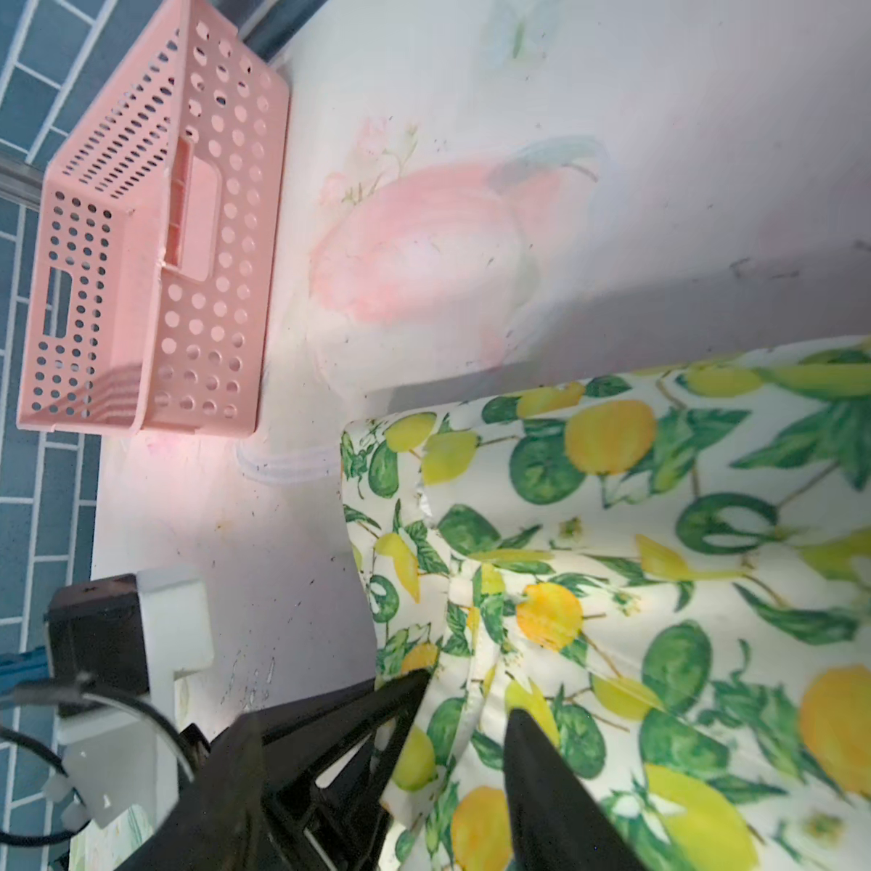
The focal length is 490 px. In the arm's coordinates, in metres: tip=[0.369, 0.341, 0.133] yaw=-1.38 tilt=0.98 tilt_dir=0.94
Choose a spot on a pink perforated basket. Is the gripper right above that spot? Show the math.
Pink perforated basket: pixel (157, 287)
Going straight down, the gripper lands at: (576, 661)
Error right in the image ≈ -0.192 m
Error up in the image ≈ 0.170 m
Image right, in the arm's axes = (cos(yaw), sin(yaw)) = (cos(-1.38), sin(-1.38)) = (0.190, -0.982)
Image up, in the arm's axes = (-sin(yaw), cos(yaw)) = (0.982, 0.190)
Move = error right × image right + error up × image up = -0.192 × (0.190, -0.982) + 0.170 × (0.982, 0.190) = (0.130, 0.221) m
New position = tip + move = (0.369, 0.341) + (0.130, 0.221) = (0.499, 0.562) m
Length of the move = √(0.130² + 0.221²) = 0.256 m
Lined up (within 0.02 m)? 0.256 ≥ 0.02, so no
